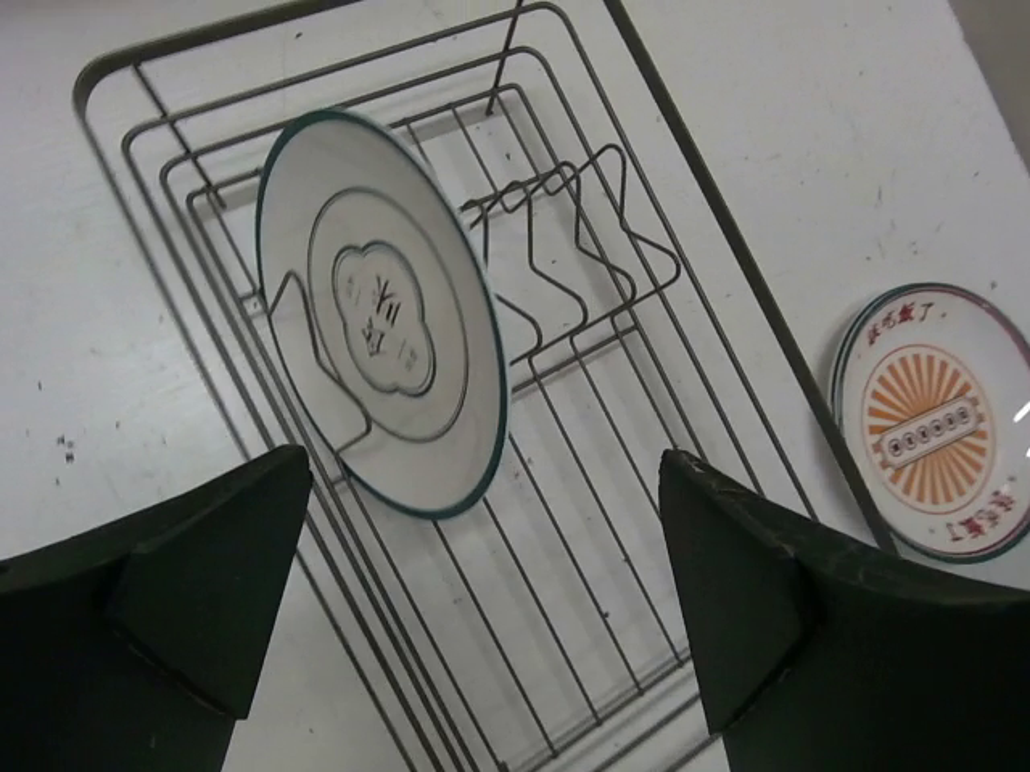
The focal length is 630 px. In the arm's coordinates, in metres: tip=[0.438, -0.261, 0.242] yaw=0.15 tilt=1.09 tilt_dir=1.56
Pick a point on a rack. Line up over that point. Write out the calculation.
Rack: at (509, 634)
Where the gripper would land: (395, 484)
Offset right in the image ≈ 0.076 m
Offset up in the image ≈ -0.085 m
Image right, in the arm's axes = (cos(yaw), sin(yaw)) = (cos(0.15), sin(0.15)) = (0.989, 0.149)
Image up, in the arm's axes = (-sin(yaw), cos(yaw)) = (-0.149, 0.989)
Move = offset right × image right + offset up × image up = 0.076 × (0.989, 0.149) + (-0.085) × (-0.149, 0.989) = (0.088, -0.073) m
Target = tip + move = (0.438, -0.261) + (0.088, -0.073) = (0.526, -0.334) m
Distance to move = √(0.088² + (-0.073)²) = 0.114 m
Lined up to begin with (within 0.02 m)? 0.114 ≥ 0.02, so no
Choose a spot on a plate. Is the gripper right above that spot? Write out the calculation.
Plate: at (374, 282)
Where the gripper would land: (395, 484)
Offset right in the image ≈ -0.016 m
Offset up in the image ≈ 0.085 m
Image right, in the arm's axes = (cos(yaw), sin(yaw)) = (cos(0.15), sin(0.15)) = (0.989, 0.149)
Image up, in the arm's axes = (-sin(yaw), cos(yaw)) = (-0.149, 0.989)
Move = offset right × image right + offset up × image up = -0.016 × (0.989, 0.149) + 0.085 × (-0.149, 0.989) = (-0.028, 0.082) m
Target = tip + move = (0.438, -0.261) + (-0.028, 0.082) = (0.410, -0.179) m
Distance to move = √((-0.028)² + 0.082²) = 0.087 m
Lined up (within 0.02 m)? 0.087 ≥ 0.02, so no
